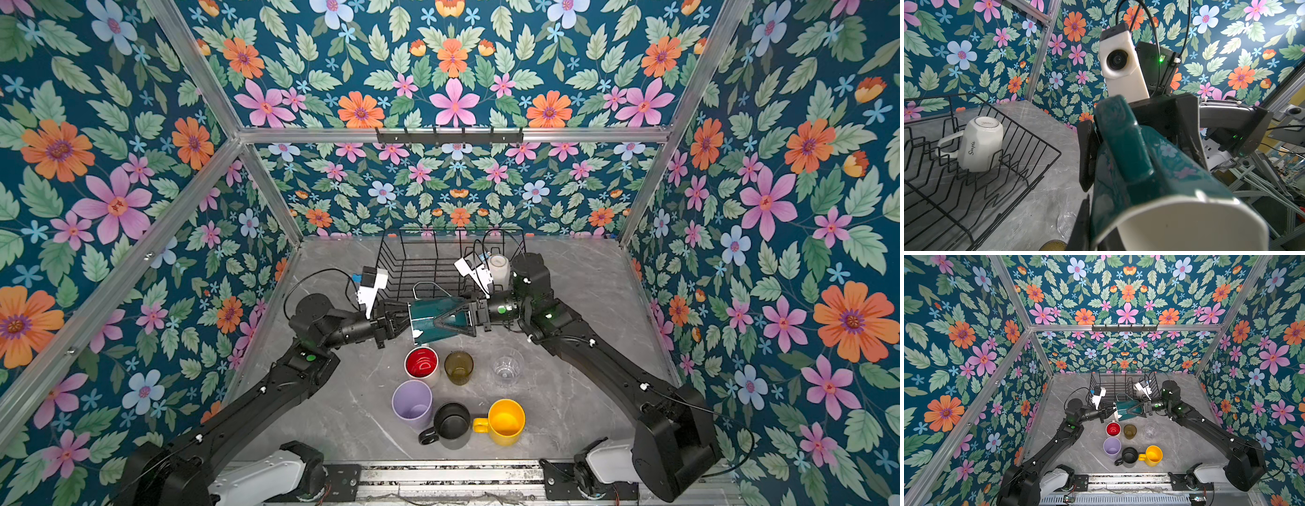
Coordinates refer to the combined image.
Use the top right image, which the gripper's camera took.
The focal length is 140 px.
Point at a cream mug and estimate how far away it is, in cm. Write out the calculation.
Location: (978, 147)
Edge pixels: (965, 128), (990, 166)
Span in the image = sqrt((990 - 965)^2 + (166 - 128)^2) = 45 px
True span: about 10.1 cm
Depth = focal length * true span / span in the image = 140 * 10.1 / 45 = 31.4 cm
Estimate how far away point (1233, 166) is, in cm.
36.1
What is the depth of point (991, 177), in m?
0.376
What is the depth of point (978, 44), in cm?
48.1
